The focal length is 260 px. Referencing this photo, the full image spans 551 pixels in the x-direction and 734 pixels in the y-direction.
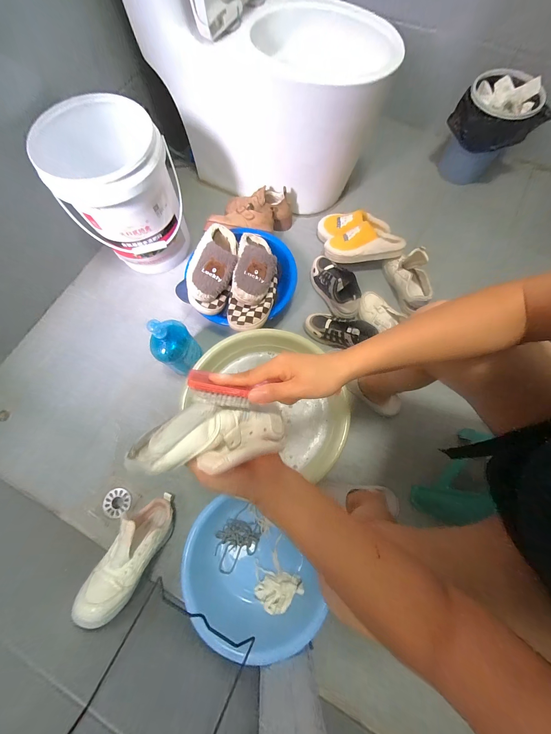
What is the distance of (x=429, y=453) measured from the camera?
748 millimetres

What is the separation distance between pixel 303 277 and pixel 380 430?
0.536 m

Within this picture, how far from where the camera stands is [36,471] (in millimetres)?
722

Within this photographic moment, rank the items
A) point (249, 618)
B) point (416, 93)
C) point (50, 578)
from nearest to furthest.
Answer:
point (50, 578) < point (249, 618) < point (416, 93)

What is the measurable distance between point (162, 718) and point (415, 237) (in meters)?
1.504

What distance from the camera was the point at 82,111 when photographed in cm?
65.5

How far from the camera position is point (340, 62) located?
71.4cm

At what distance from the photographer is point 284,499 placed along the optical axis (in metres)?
0.271

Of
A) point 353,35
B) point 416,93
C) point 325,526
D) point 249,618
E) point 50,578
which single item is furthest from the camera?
point 416,93

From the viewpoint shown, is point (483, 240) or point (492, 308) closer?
point (492, 308)

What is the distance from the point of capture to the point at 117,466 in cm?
73.4

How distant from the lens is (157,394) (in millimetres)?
792

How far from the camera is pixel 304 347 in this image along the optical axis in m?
0.681

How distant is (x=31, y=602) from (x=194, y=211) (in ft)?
3.718

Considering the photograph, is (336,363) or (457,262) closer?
(336,363)

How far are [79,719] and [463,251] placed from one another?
158.5cm

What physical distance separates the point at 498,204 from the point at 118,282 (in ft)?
4.709

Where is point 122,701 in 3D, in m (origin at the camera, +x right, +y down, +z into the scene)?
(-0.229, 0.499, 0.383)

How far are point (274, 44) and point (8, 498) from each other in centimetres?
145.0

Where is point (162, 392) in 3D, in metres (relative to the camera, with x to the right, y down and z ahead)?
(-0.346, 0.080, 0.790)

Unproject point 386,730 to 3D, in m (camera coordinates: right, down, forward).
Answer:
(0.234, 0.767, 0.542)

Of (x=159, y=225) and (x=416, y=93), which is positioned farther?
(x=416, y=93)

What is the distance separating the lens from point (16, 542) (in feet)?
1.772
